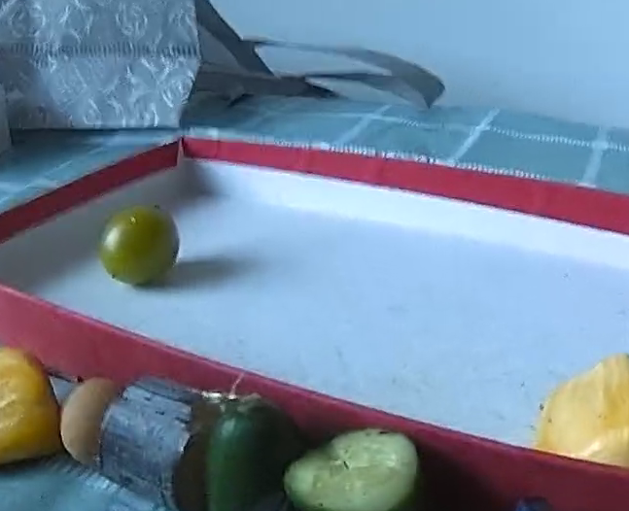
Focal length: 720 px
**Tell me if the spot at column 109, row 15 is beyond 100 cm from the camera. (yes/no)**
No

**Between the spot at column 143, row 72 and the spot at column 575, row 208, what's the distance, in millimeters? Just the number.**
372

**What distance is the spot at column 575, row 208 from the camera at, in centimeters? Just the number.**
32.3

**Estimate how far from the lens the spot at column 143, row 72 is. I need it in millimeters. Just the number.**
560

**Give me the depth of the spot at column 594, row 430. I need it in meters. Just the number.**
0.179

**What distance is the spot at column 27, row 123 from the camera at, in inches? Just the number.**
23.0

